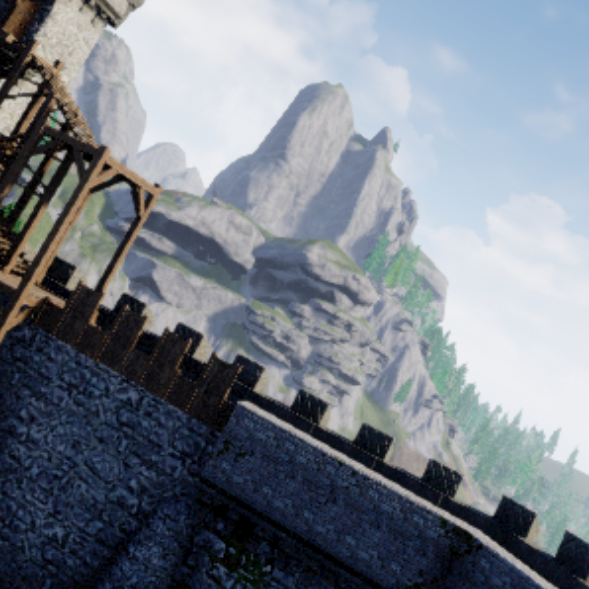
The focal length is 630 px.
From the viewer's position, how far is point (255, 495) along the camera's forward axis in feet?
67.0

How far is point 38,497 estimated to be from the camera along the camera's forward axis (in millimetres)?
23200

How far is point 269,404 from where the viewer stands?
25016 mm

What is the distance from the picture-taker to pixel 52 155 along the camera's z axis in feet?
89.2

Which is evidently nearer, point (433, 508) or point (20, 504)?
point (433, 508)

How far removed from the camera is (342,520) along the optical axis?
765 inches

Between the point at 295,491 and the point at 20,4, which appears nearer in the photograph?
the point at 295,491

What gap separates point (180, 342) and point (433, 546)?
35.0ft

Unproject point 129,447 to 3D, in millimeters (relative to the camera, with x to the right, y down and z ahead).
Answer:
(-5405, 5171, 22563)

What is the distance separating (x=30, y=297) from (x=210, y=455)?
29.1ft

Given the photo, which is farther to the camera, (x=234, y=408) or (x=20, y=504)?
(x=20, y=504)

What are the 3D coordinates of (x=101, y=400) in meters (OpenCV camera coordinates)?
(-6.51, 3.65, 23.22)

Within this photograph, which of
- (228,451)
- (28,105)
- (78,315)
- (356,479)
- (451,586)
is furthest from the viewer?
(28,105)

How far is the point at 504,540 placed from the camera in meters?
21.6

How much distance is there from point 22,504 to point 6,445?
2.15m

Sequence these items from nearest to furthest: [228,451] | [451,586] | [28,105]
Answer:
[451,586]
[228,451]
[28,105]

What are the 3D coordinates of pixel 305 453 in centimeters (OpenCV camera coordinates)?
(49, 498, 2019)

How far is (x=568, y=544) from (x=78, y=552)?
1612 centimetres

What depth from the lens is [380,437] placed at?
23.8m

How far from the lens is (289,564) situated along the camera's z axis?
2017cm

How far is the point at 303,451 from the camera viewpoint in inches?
796

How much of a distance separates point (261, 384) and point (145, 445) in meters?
5.42

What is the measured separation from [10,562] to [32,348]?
7181 millimetres
